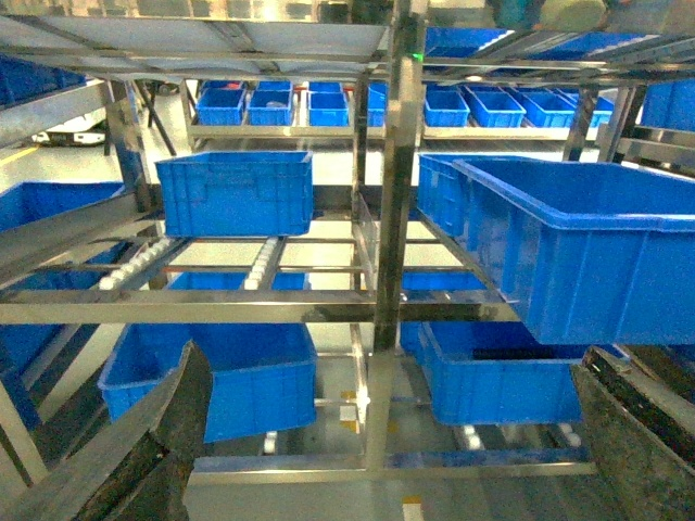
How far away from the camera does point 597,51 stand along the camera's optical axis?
0.70 metres

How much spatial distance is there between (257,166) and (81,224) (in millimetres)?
459

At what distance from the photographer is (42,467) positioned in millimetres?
796

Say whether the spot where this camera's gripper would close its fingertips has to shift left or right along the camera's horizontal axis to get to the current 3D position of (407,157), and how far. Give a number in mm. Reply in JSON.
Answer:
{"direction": "right", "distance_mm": 54}

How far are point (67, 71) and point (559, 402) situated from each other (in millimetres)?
1379

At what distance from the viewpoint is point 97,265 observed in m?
0.91

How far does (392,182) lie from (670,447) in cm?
52.8

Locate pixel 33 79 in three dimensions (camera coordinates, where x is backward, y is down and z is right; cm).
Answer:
(-92.1, -40.2, -68.6)

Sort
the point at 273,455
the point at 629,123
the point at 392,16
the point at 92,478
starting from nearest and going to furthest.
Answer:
the point at 92,478 < the point at 392,16 < the point at 273,455 < the point at 629,123

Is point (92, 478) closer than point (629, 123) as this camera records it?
Yes

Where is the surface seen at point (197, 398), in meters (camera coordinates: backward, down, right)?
(-0.093, 0.027, -0.034)

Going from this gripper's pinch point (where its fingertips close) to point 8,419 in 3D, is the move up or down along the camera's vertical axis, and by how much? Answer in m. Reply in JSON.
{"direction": "down", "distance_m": 0.227}

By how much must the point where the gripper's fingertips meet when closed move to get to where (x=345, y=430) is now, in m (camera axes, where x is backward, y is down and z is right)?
(-1.214, 0.457, -0.049)

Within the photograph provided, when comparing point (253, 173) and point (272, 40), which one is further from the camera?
point (253, 173)

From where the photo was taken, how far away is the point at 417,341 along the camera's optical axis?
123.9cm

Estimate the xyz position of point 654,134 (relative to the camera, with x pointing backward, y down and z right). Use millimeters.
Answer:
(-1190, -371, 799)

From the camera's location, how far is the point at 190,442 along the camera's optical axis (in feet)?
0.30

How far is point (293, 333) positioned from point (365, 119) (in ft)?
2.06

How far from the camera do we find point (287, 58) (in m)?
0.73

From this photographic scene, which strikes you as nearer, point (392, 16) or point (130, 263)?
point (392, 16)

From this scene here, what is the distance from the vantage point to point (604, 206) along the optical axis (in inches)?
36.96

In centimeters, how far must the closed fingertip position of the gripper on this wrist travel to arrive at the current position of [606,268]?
49.8

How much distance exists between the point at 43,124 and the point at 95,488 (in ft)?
3.57

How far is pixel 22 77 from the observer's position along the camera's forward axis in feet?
2.92

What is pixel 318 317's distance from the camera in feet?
2.26

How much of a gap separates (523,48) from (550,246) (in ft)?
1.13

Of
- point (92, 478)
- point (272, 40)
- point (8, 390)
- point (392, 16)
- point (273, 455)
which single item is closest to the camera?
point (92, 478)
